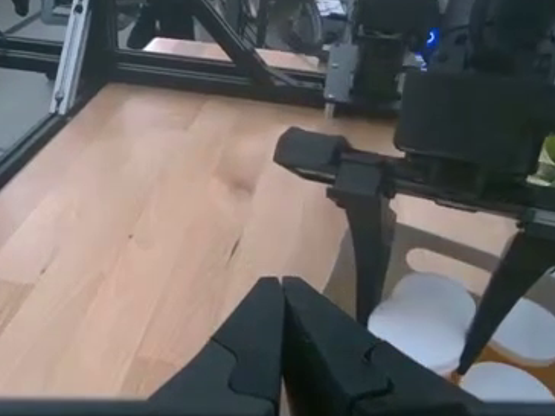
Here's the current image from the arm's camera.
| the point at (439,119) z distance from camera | 214 mm |
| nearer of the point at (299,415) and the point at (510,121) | the point at (299,415) |
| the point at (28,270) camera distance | 376 mm |
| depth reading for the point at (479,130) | 209 mm |
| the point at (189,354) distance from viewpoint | 331 mm |
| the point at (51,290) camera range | 362 mm |
